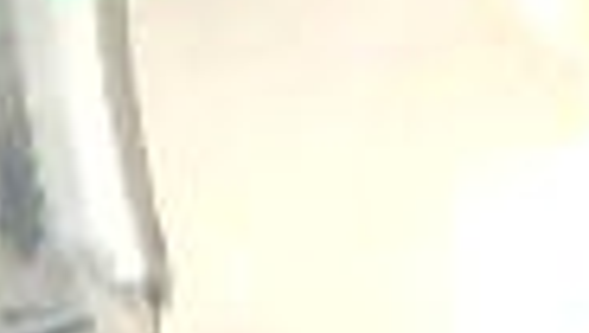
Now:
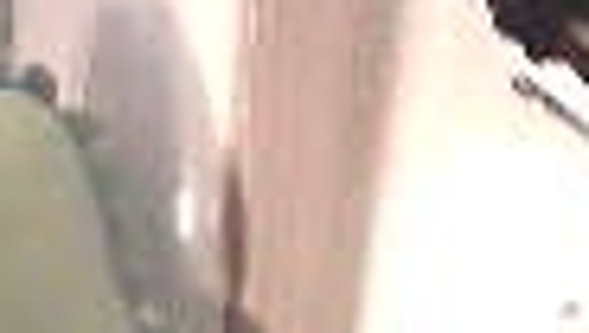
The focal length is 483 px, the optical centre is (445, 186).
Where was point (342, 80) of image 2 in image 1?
[119, 34]
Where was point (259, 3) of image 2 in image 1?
[97, 18]
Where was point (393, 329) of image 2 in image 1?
[153, 143]
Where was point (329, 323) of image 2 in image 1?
[142, 161]
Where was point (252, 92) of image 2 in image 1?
[103, 60]
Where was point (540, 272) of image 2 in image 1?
[168, 72]
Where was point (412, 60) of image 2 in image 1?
[130, 11]
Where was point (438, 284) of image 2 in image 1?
[154, 105]
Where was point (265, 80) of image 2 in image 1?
[104, 51]
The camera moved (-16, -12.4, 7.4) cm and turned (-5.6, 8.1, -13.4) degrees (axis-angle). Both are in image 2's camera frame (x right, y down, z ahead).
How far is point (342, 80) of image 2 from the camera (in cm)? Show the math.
Match in image 1: (119, 34)
Lens distortion: too large to triangulate
Depth ~ 12.1 cm
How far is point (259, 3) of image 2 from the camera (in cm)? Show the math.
Match in image 1: (97, 18)
Lens distortion: too large to triangulate
Depth ~ 13.1 cm
